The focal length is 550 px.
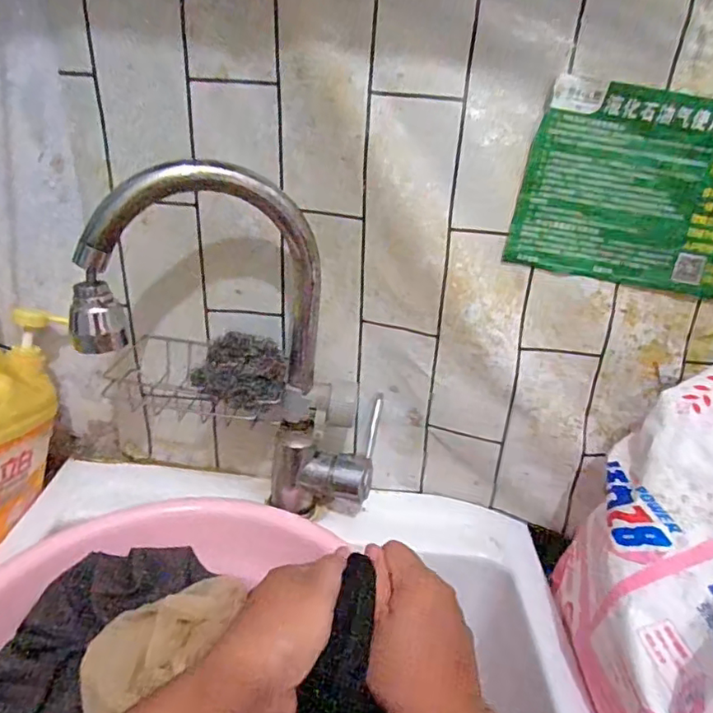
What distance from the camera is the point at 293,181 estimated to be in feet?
1.55

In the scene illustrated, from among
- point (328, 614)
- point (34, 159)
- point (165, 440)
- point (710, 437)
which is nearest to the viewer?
point (328, 614)

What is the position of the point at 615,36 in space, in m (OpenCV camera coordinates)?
(0.190, -0.235, 0.407)

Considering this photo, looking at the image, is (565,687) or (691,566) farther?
(565,687)

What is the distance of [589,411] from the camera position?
0.51 meters

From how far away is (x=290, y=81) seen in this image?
439mm

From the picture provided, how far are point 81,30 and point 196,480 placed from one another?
420 mm

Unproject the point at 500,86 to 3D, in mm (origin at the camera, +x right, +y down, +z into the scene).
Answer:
(111, -207, 426)

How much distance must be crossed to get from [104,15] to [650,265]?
1.587 ft

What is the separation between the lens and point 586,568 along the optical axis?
44.3 cm

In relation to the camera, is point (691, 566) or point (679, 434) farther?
point (679, 434)

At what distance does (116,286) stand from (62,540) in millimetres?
225

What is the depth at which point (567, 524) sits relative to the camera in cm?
54.3

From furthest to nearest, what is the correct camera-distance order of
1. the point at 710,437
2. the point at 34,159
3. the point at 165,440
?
the point at 165,440
the point at 34,159
the point at 710,437

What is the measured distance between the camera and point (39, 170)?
496 mm

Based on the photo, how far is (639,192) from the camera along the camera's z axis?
0.45 m

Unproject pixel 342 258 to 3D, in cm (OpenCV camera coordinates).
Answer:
(-1.3, -9.4, 53.6)

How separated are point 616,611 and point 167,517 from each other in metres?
0.38

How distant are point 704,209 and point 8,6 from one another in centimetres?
58.1

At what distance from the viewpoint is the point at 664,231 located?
45.8 centimetres

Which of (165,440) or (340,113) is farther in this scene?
(165,440)

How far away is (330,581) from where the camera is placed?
1.145 feet

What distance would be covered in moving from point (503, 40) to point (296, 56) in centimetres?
15.7
